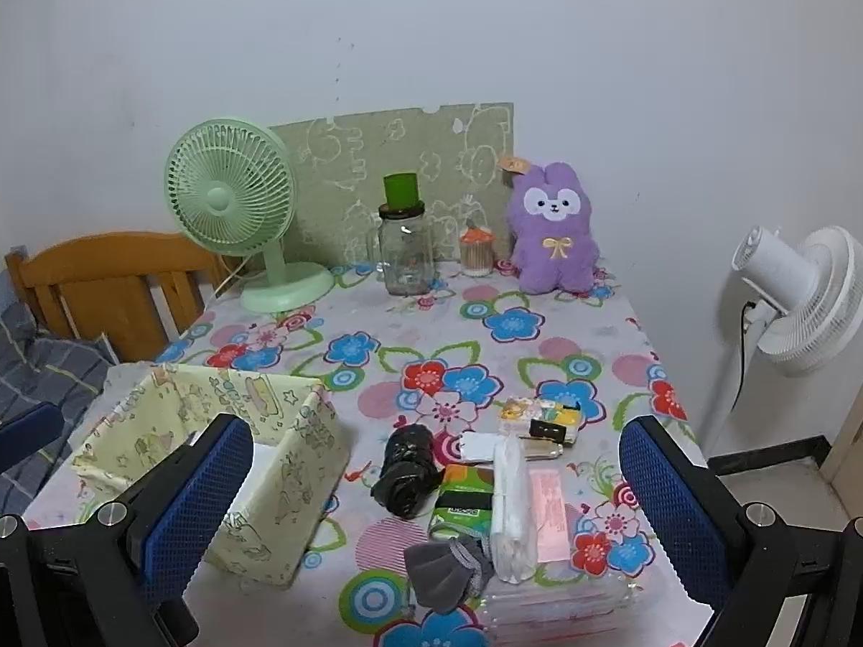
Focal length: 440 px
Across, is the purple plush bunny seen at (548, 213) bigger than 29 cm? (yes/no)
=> no
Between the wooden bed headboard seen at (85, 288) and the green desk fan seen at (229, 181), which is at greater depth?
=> the wooden bed headboard
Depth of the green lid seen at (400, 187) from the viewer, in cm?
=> ~65.1 cm
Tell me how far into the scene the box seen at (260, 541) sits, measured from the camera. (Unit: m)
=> ~0.245 m
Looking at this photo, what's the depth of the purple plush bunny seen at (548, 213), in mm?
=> ~666 mm
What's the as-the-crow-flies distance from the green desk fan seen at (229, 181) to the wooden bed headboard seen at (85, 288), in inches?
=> ~30.5 in
